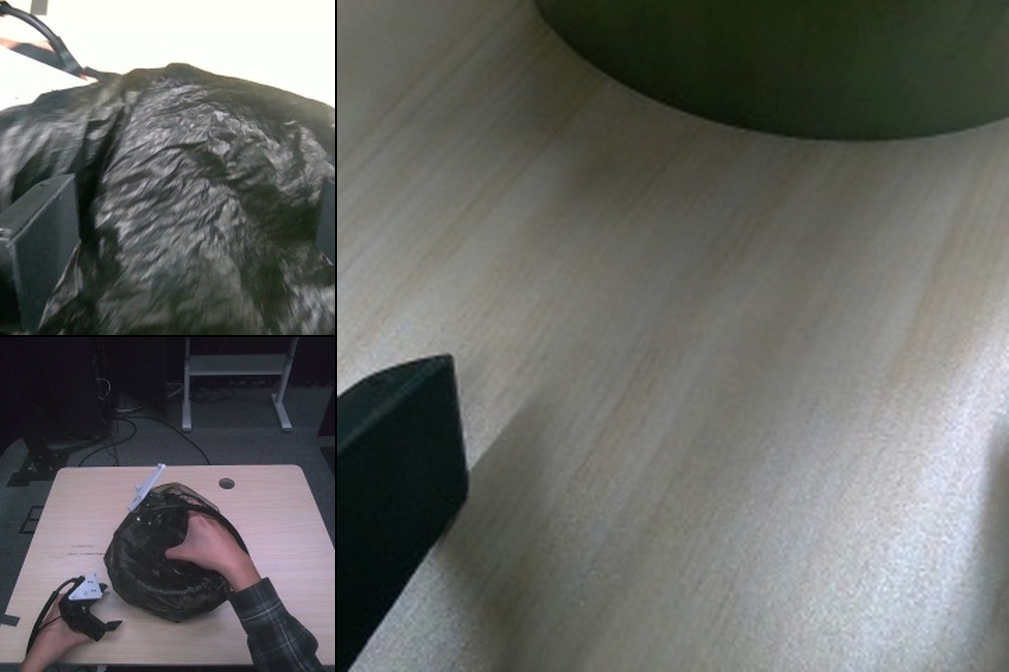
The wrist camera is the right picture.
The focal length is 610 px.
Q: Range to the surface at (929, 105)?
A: Around 4.7 in.
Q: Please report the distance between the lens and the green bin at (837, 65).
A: It's about 4.4 in away.
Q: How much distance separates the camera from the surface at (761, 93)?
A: Its depth is about 4.8 in.
